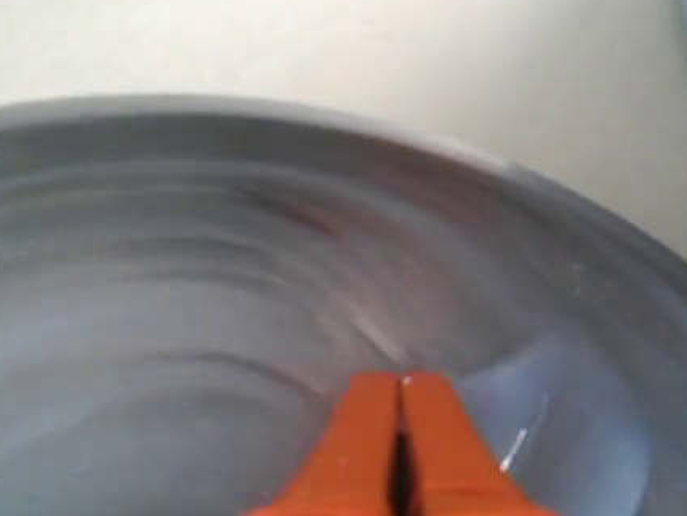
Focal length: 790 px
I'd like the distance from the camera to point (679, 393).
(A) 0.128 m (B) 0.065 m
(A)
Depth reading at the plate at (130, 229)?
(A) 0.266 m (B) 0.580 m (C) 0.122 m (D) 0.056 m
(C)
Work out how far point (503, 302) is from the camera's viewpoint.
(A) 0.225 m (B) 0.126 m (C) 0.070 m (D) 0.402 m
(B)
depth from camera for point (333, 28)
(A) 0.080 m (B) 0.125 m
(B)
